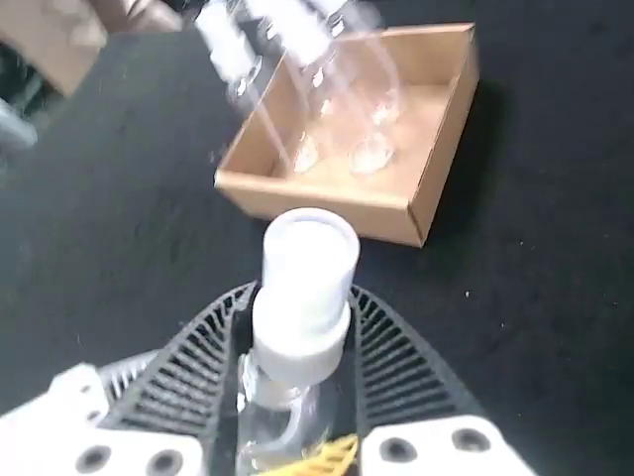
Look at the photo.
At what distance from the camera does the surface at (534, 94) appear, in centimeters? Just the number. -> 32.3
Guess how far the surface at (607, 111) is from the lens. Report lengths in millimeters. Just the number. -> 296
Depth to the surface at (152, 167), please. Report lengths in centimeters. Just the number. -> 45.1
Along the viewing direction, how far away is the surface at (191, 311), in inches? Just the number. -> 13.4
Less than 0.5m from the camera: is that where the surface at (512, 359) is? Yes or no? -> Yes.
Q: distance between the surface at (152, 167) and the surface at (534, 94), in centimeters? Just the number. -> 35.1
